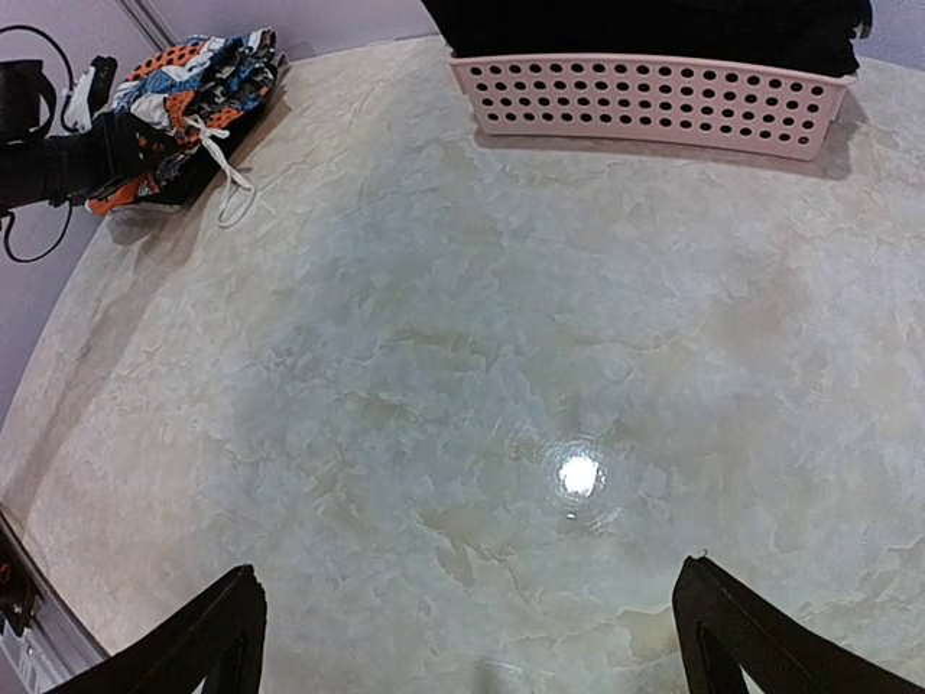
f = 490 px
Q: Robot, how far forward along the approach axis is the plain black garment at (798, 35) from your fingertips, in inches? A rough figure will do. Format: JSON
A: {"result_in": 9}
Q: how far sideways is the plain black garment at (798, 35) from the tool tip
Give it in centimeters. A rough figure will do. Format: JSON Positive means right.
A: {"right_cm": 23}
